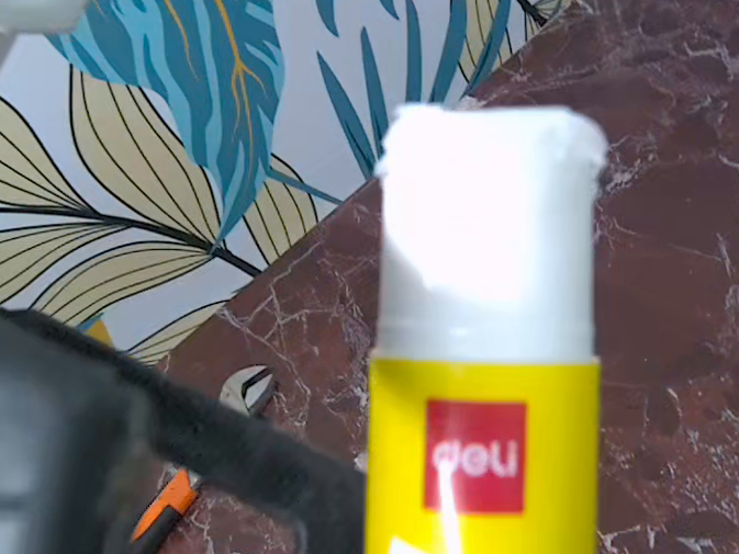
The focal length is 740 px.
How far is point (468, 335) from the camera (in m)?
0.072
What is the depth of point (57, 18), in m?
0.129
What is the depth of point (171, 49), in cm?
56.9
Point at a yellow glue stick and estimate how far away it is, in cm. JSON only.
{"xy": [488, 374], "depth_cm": 7.1}
